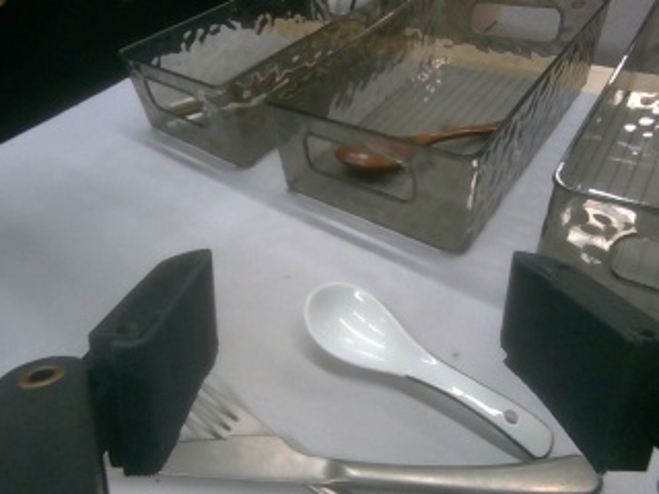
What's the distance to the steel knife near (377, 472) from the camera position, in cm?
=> approx. 19.5 centimetres
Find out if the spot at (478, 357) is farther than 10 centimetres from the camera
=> yes
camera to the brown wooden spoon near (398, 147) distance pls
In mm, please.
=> approx. 253 millimetres
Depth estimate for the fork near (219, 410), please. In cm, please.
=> approx. 23.2 centimetres
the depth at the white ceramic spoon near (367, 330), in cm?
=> approx. 24.3 centimetres
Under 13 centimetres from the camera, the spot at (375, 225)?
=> no
